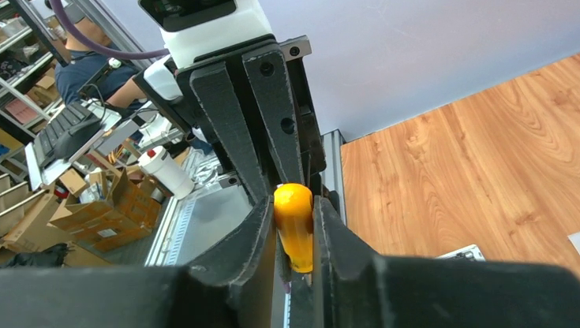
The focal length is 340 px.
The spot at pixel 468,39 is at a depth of 69 centimetres.
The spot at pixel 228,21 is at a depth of 18 centimetres.
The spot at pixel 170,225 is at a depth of 100 centimetres.
